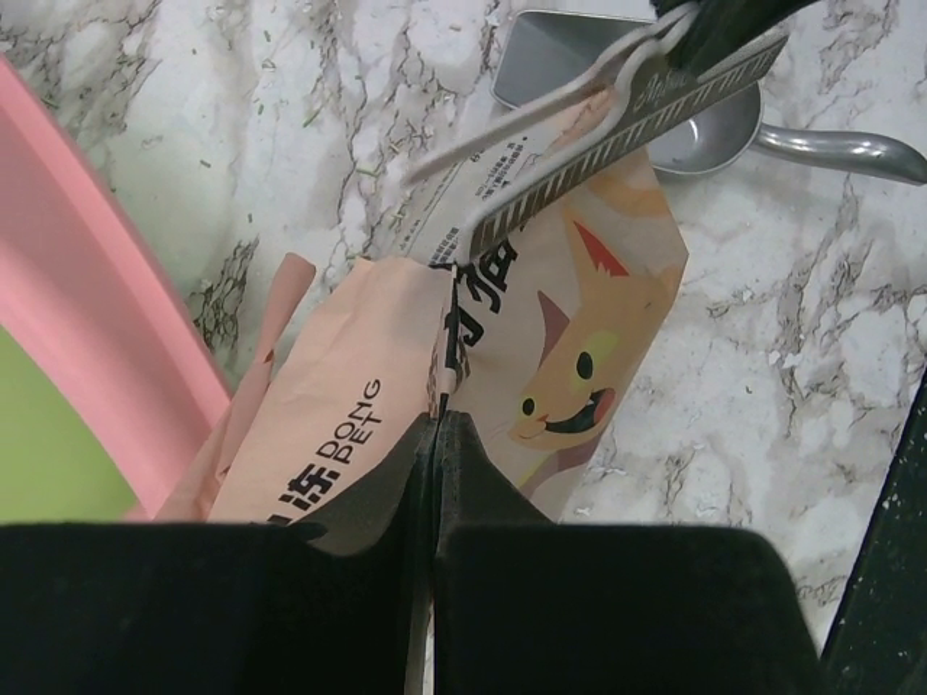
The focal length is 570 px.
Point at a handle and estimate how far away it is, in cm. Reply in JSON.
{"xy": [858, 152], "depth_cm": 28.3}
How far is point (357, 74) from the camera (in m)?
0.33
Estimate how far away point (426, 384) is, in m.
0.17
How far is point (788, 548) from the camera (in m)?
0.31
